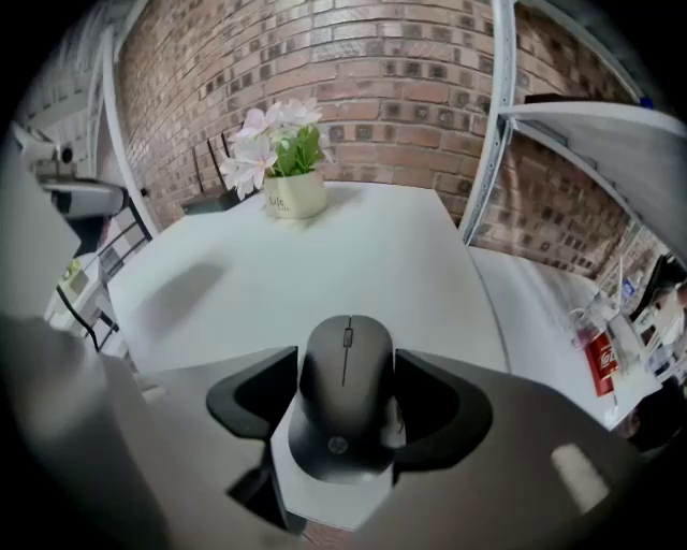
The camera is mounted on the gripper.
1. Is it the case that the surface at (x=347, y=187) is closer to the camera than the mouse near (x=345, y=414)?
no
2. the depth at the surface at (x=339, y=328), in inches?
It's 4.2 in away.
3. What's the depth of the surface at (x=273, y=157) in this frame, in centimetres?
It's about 16.3 cm away.
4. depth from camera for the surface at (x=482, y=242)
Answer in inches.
About 18.7 in.
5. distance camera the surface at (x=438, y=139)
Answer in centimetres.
33.1 cm from the camera.
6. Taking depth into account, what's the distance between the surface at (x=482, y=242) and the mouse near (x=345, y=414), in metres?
The distance is about 0.652 m.
